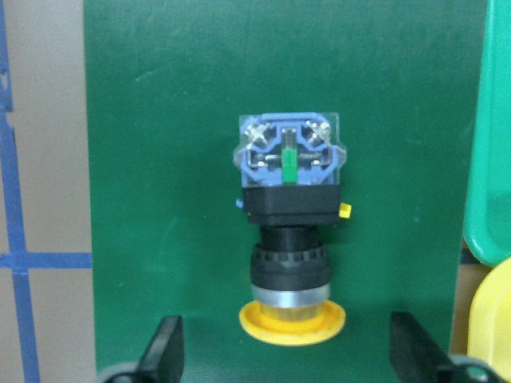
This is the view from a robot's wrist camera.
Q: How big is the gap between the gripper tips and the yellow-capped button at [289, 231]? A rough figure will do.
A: 6 cm
